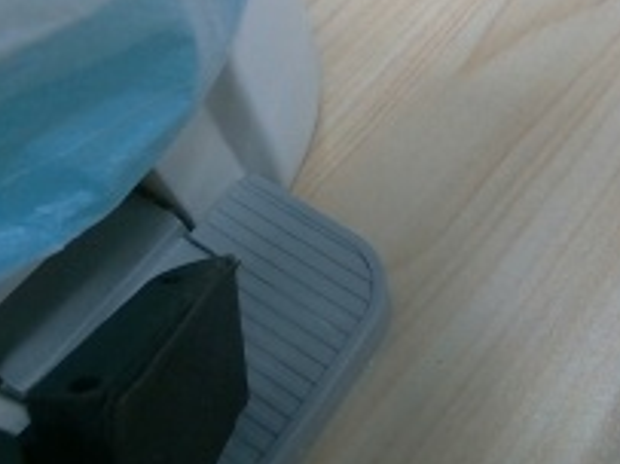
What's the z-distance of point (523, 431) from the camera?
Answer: 0.100 m
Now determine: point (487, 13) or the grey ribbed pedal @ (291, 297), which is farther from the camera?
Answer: point (487, 13)
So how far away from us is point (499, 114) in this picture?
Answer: 0.138 m
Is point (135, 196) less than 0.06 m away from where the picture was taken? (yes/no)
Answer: no
